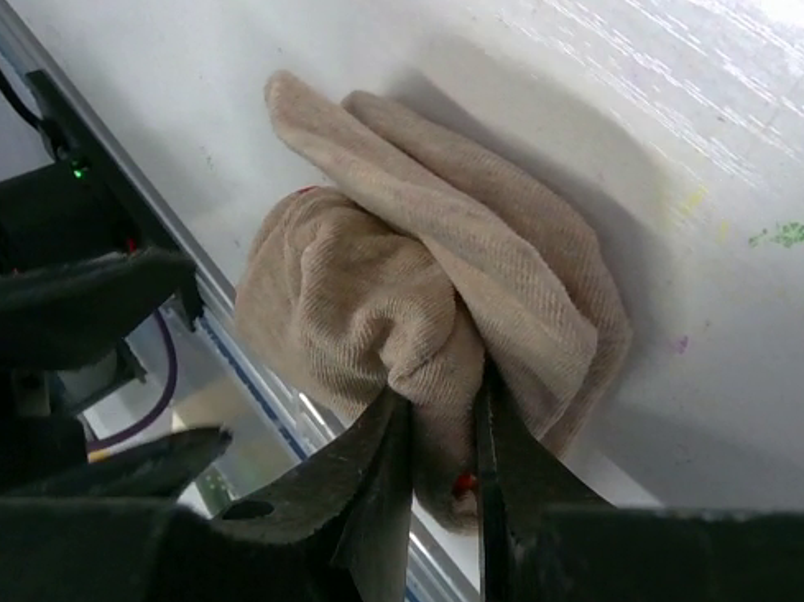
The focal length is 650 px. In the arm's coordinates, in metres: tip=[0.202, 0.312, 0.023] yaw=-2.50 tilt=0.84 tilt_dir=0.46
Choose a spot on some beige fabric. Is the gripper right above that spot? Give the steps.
Beige fabric: pixel (351, 310)
Going straight down, the gripper lands at: (493, 357)
Offset right in the picture ≈ -0.009 m
Offset up in the picture ≈ 0.028 m
Picture right, in the arm's axes = (cos(yaw), sin(yaw)) = (cos(-2.50), sin(-2.50)) = (-0.801, -0.598)
Picture up, in the arm's axes = (-sin(yaw), cos(yaw)) = (0.598, -0.801)
Move = offset right · picture right + offset up · picture up = -0.009 · (-0.801, -0.598) + 0.028 · (0.598, -0.801) = (0.024, -0.017) m
Target = tip + move = (0.202, 0.312) + (0.024, -0.017) = (0.226, 0.295) m
Length of the move = √(0.024² + (-0.017)²) = 0.029 m
Lined up (within 0.02 m)? 0.029 ≥ 0.02, so no
